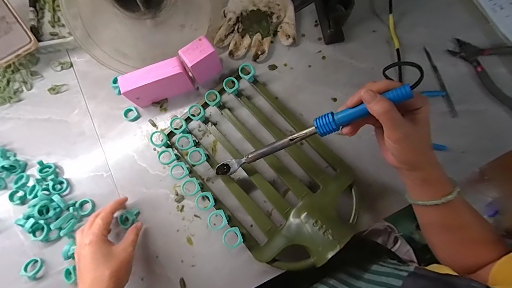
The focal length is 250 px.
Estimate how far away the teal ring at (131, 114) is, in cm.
46.7
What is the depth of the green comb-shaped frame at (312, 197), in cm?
40.5
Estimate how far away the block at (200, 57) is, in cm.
44.7
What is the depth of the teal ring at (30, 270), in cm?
41.1
